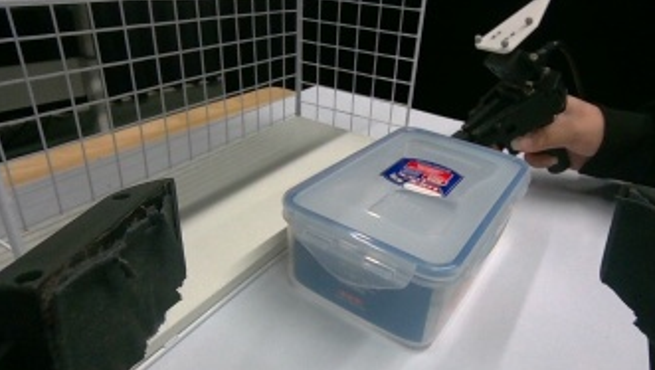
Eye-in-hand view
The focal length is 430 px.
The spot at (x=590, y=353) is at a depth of 26 cm.
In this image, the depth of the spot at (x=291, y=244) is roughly 29 cm.
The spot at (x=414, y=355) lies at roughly 26 cm from the camera.
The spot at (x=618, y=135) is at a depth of 39 cm.
